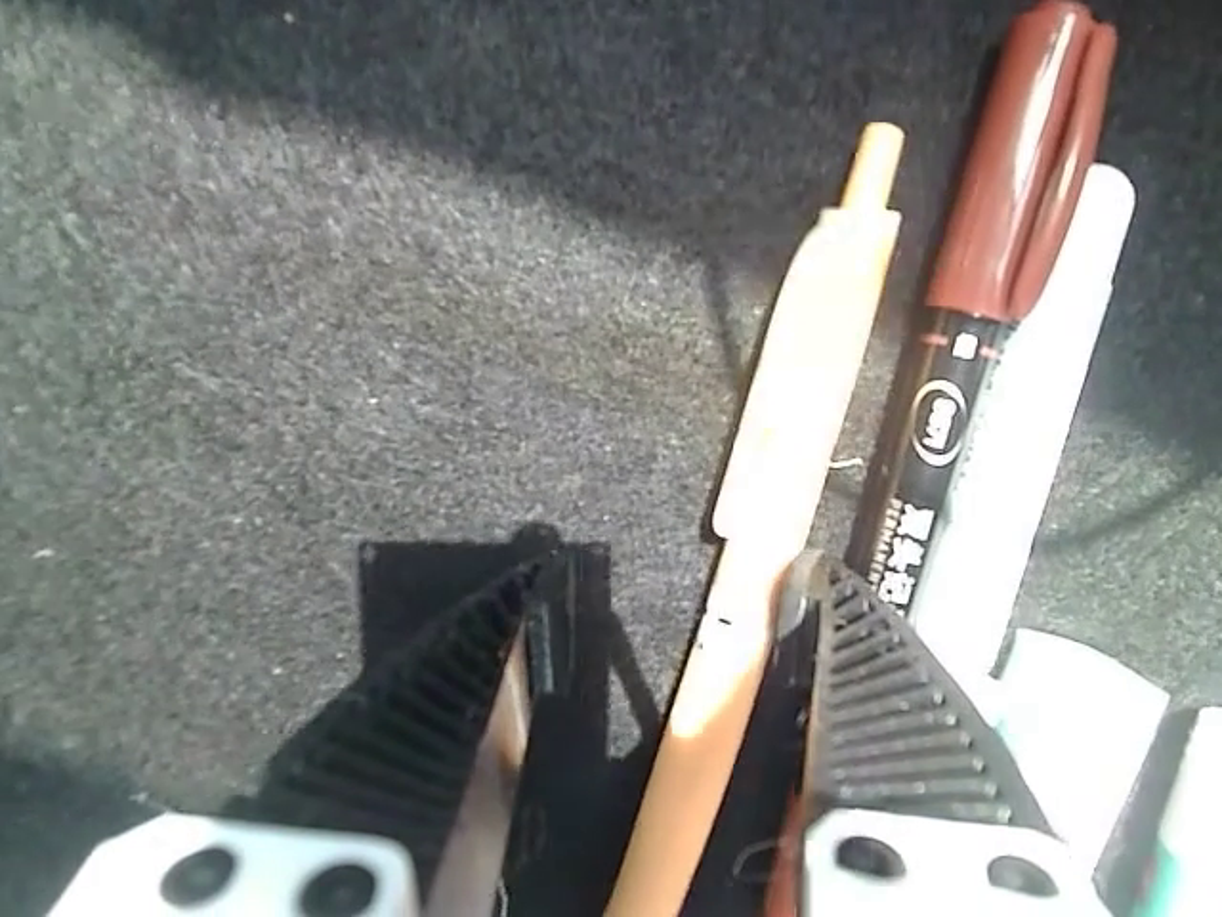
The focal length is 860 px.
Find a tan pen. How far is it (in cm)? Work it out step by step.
Location: (812, 352)
Opposite edges: (715, 510), (807, 537)
Size in pixels = √((807 − 715)² + (537 − 510)²) = 96 px
Actual size ≈ 1.4 cm
Depth = focal length × actual size ÷ size in pixels = 860 × 1.4 ÷ 96 = 12.5 cm
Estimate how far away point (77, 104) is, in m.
0.122
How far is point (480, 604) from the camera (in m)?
0.115
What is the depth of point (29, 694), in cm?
13.1
